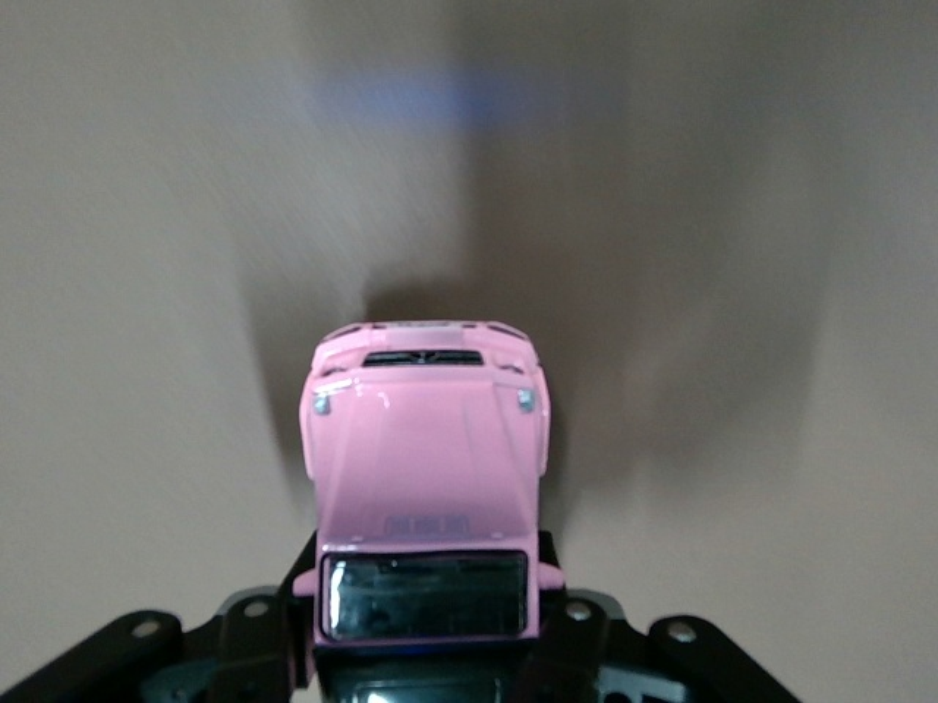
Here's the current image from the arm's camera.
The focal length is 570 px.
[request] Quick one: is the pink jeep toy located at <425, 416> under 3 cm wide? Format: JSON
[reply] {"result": false}
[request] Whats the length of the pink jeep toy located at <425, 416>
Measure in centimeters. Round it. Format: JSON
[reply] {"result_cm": 7}
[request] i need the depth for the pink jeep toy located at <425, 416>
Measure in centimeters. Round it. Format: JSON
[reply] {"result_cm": 12}
